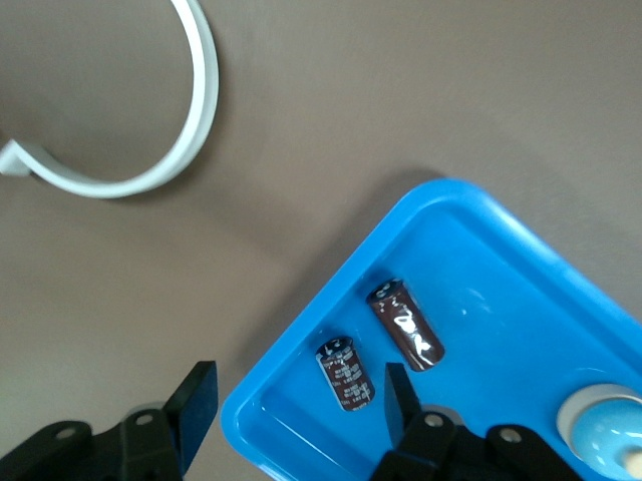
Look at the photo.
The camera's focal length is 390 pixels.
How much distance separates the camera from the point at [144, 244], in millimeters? 297 millimeters
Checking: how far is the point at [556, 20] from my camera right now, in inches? 9 inches
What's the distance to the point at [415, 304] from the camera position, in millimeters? 264 millimeters
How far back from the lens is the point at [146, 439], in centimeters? 10 centimeters
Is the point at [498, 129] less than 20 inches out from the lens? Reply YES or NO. YES
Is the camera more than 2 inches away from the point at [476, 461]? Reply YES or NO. YES
